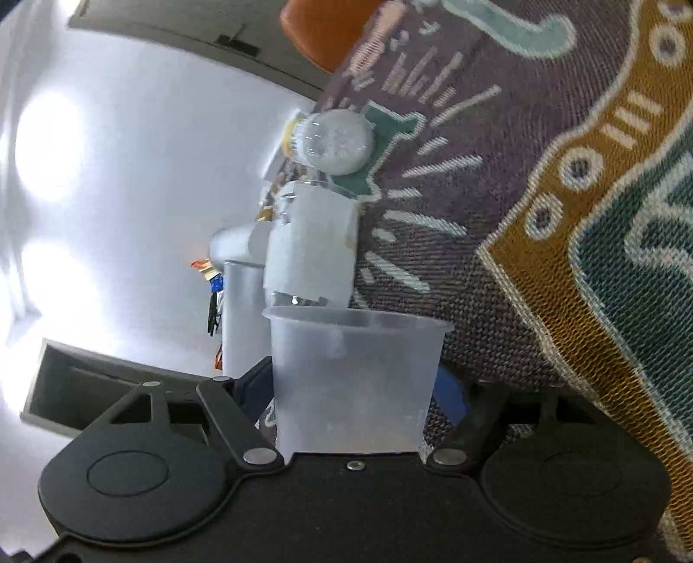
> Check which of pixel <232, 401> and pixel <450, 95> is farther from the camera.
pixel <450, 95>
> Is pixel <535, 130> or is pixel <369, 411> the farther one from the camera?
pixel <535, 130>
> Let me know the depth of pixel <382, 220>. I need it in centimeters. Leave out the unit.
24.0
